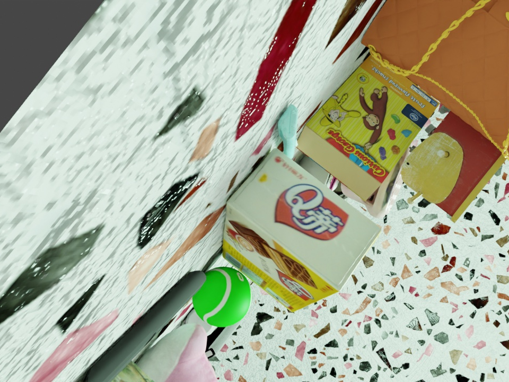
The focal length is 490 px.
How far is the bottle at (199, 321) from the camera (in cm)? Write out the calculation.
Endpoints: (187, 314), (211, 333)
Actual size: about 4.8 cm
Apparent size = sqrt((211 - 187)^2 + (333 - 314)^2) = 31 px
Depth = focal length * actual size / apparent size = 490 * 4.8 / 31 = 75.9 cm
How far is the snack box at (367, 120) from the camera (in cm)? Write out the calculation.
Endpoints: (403, 76), (328, 173)
Actual size: about 12.3 cm
Apparent size = sqrt((403 - 328)^2 + (173 - 76)^2) = 123 px
Depth = focal length * actual size / apparent size = 490 * 12.3 / 123 = 49.0 cm
